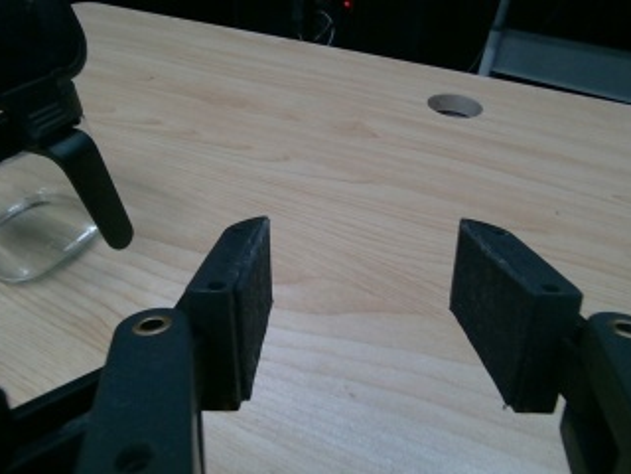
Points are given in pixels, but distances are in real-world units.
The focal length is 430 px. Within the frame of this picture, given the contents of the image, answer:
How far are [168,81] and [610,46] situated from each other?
1.555 meters

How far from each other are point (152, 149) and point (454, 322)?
24.6 cm

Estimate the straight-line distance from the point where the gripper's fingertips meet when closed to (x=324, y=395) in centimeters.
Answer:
9.0

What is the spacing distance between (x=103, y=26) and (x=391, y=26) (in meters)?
1.301

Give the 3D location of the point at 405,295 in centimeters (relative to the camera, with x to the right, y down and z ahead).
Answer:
(4.6, 3.0, 22.0)

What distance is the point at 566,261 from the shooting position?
24.1 centimetres

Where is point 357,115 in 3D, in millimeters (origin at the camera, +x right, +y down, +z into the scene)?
(37, -105, 368)

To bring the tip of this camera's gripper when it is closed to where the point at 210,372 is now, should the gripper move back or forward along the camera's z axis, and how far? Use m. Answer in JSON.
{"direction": "back", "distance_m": 0.036}

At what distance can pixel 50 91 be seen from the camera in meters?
0.179

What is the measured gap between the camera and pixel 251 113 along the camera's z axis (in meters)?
0.366

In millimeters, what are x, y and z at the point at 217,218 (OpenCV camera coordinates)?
(-59, -11, 264)

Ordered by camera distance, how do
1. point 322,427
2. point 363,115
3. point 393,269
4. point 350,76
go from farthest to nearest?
point 350,76 → point 363,115 → point 393,269 → point 322,427

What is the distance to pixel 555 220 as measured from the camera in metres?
0.267

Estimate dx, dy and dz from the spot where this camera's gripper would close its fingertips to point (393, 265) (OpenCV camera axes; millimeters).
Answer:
(31, 9, 124)

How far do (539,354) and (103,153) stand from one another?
1.053 feet

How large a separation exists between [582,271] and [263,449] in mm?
194

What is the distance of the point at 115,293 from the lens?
0.219 m

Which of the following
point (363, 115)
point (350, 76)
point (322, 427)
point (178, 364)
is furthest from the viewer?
point (350, 76)

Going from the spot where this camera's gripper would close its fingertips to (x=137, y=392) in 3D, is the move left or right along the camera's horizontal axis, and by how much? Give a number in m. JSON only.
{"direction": "left", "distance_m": 0.035}

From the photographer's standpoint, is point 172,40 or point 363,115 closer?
point 363,115

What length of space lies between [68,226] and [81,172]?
0.078 m

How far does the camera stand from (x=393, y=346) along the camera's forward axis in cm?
19.7

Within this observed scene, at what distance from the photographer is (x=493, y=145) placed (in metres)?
0.336

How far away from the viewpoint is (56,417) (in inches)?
2.60

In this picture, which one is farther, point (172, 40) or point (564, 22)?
point (564, 22)

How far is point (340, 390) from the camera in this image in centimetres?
18.1

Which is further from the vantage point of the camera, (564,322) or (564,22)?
(564,22)
